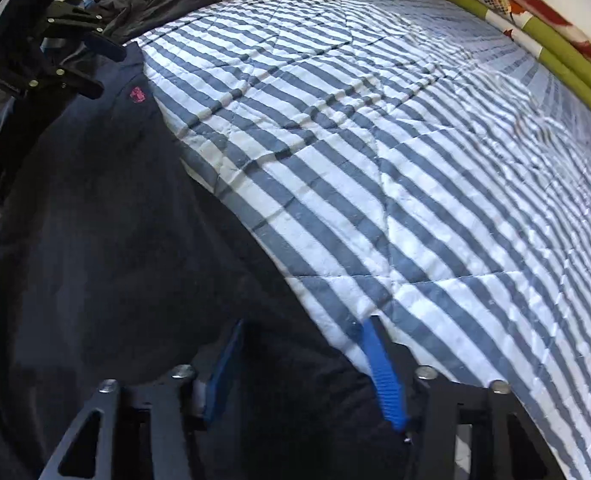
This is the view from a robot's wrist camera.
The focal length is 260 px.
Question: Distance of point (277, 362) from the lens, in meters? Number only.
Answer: 0.100

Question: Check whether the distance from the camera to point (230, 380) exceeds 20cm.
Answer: No.

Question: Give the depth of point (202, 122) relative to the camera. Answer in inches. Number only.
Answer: 6.2

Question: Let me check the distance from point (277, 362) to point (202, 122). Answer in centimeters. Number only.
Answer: 15.2

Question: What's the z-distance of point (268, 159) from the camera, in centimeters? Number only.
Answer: 14.4

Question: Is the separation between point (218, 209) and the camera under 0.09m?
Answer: No.

